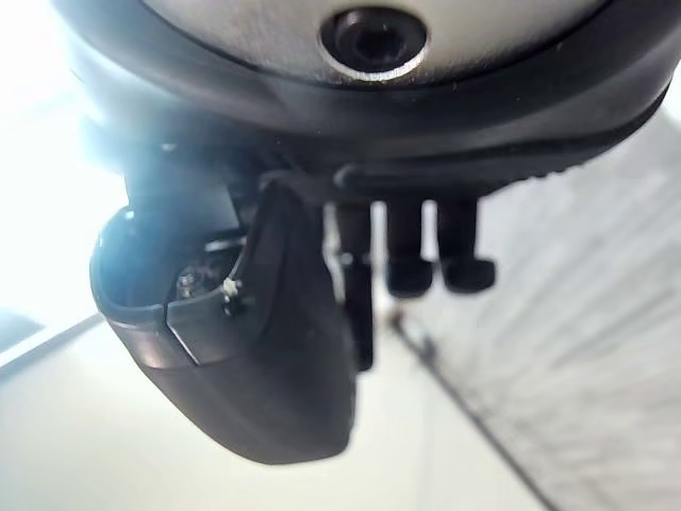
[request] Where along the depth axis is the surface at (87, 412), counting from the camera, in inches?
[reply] 35.5 in from the camera.
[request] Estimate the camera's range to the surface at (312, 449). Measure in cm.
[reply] Roughly 7.8 cm.
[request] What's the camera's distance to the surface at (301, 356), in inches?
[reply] The surface at (301, 356) sits about 2.5 in away.
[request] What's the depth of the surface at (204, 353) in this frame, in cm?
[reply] Looks like 5.3 cm.
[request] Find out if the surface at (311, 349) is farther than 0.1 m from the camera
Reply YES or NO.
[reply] NO
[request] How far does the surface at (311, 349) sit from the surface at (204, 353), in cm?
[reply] roughly 2.2 cm
